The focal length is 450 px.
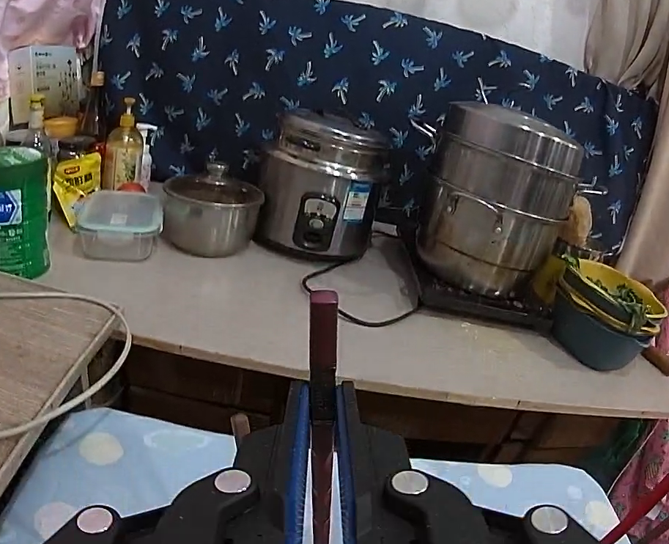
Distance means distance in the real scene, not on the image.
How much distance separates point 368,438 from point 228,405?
68.7 cm

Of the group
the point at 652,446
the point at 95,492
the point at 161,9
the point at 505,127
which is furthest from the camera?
the point at 161,9

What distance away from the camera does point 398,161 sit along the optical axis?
3.463ft

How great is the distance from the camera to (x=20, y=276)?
552mm

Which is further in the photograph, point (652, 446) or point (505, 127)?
point (652, 446)

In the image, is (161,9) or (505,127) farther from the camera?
(161,9)

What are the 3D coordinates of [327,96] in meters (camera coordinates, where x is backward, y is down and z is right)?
(-0.984, -0.404, -0.014)

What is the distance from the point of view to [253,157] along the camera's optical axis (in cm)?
106.0

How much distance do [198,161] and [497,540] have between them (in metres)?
1.161

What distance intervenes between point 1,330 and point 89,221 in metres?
0.278

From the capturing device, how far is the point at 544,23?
39.39 inches

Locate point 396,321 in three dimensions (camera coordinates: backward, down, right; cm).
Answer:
(-73.1, 8.1, 10.1)

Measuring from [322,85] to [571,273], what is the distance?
668mm

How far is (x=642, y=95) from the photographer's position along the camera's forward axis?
0.964 meters

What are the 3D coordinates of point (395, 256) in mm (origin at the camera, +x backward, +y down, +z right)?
(-1002, -35, 136)

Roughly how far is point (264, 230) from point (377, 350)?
1.141 ft

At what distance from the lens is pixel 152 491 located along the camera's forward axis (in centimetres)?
37.6

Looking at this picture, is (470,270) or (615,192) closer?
(470,270)

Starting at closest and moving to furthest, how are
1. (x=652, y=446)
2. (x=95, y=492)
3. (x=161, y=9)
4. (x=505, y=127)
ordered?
(x=95, y=492), (x=505, y=127), (x=652, y=446), (x=161, y=9)

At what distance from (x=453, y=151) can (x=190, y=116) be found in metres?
0.658

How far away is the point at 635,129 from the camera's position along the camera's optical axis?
958 millimetres

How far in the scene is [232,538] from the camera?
6.4 cm

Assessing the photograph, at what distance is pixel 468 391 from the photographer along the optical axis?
23.61 inches
